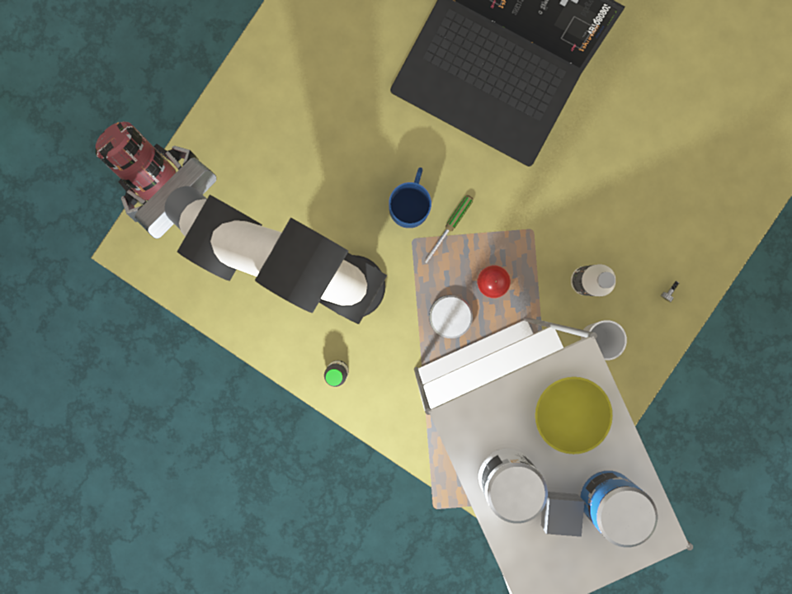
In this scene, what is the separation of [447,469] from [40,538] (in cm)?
144.1

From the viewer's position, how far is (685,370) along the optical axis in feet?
8.968

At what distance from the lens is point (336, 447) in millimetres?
2732

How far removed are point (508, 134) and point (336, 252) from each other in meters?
0.690

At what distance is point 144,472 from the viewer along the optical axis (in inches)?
107.48

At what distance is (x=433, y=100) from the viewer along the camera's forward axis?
1.881m

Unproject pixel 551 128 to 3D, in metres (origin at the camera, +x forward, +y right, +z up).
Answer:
(1.883, 0.308, 0.334)

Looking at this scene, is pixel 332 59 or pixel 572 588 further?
pixel 332 59

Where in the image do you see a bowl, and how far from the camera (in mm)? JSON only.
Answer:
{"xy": [573, 415], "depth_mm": 1252}

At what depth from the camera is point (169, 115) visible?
2.719 metres

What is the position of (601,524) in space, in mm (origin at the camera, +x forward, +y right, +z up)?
(1148, 249, -275)

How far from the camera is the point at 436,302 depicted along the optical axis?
1.865m

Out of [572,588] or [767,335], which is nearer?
[572,588]

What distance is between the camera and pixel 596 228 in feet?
6.224

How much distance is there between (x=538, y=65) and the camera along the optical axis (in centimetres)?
188.1

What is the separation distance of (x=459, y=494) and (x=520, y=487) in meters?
0.773

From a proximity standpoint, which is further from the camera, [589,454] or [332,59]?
[332,59]

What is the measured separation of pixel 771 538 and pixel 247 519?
1514 millimetres
